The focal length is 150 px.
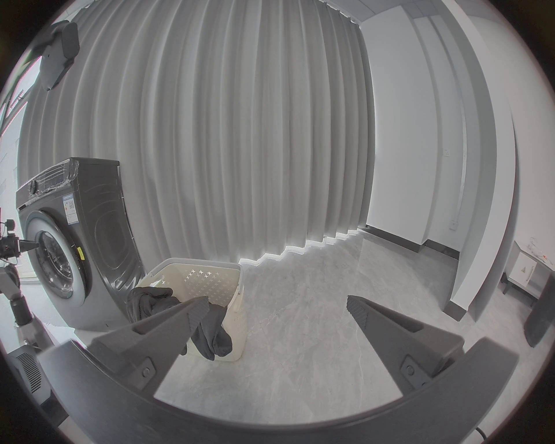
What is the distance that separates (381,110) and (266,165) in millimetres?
1560

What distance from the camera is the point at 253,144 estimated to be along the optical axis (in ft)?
2.956

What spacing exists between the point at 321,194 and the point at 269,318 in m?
1.043

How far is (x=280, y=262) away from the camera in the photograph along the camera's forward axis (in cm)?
120.0

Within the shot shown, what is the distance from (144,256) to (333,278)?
4.232 feet

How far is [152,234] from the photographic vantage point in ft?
2.673

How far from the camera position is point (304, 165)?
44.35 inches

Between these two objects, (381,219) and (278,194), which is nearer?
(278,194)

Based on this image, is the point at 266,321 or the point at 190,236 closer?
the point at 266,321

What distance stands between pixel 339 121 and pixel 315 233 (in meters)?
1.068

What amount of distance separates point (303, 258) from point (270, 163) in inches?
31.64

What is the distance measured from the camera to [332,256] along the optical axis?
4.128 ft

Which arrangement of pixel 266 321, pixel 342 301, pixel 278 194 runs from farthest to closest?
1. pixel 278 194
2. pixel 342 301
3. pixel 266 321

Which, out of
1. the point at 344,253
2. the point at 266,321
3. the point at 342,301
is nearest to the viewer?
the point at 266,321

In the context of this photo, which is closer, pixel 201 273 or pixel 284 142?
pixel 201 273

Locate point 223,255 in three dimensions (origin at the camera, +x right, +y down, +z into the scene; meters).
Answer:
(-0.398, 0.244, 1.057)

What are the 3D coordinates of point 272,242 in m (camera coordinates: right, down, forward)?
(-0.042, 0.163, 1.226)

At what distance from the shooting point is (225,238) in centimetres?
101.1

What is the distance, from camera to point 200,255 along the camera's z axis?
97.8 cm

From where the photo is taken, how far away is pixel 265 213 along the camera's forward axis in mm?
1124

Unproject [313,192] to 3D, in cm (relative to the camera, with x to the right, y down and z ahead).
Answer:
(31.0, -25.9, 127.0)

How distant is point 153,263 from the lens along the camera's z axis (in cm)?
82.5

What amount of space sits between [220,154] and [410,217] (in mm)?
1802
